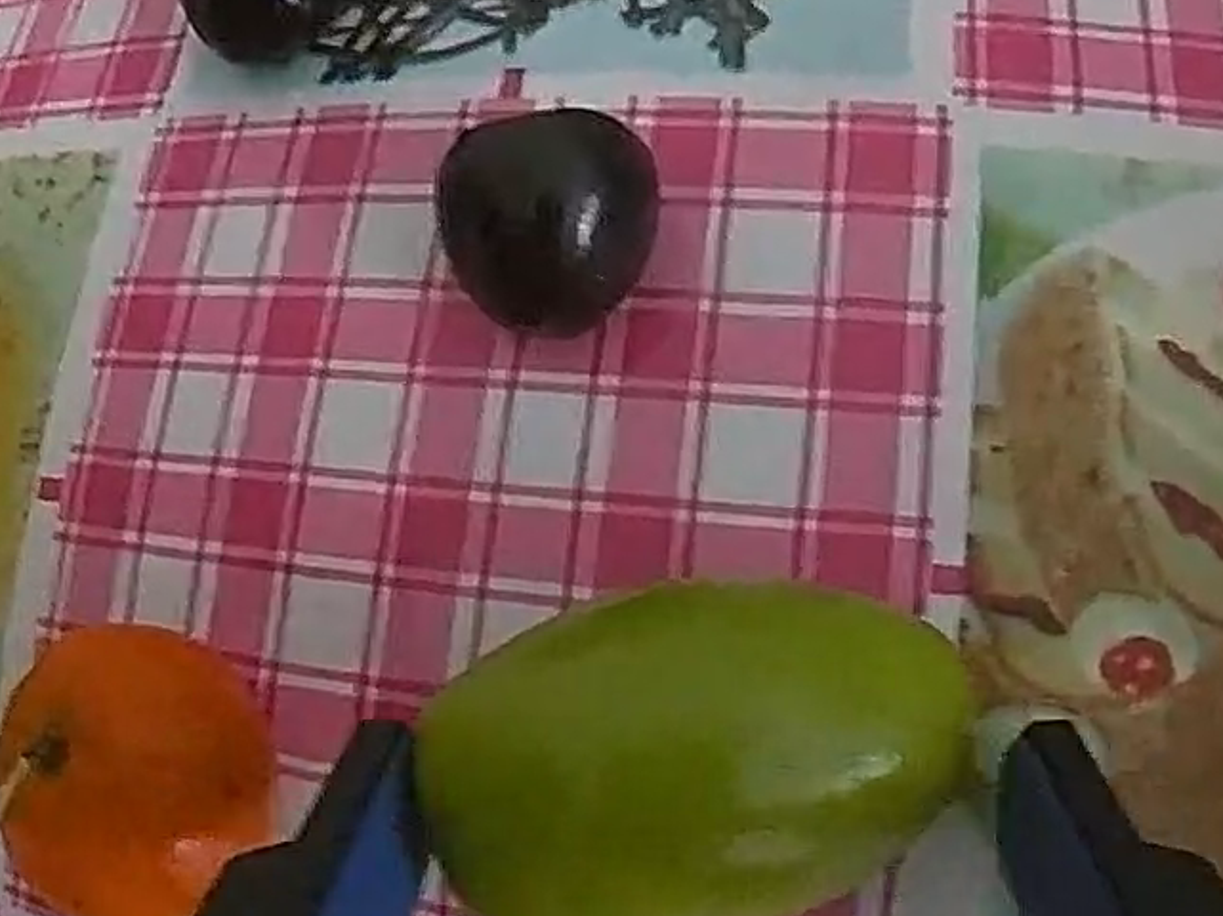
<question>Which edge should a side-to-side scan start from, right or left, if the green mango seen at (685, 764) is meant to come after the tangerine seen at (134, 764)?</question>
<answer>Left</answer>
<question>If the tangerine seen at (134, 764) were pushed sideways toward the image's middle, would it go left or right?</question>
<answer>Right</answer>
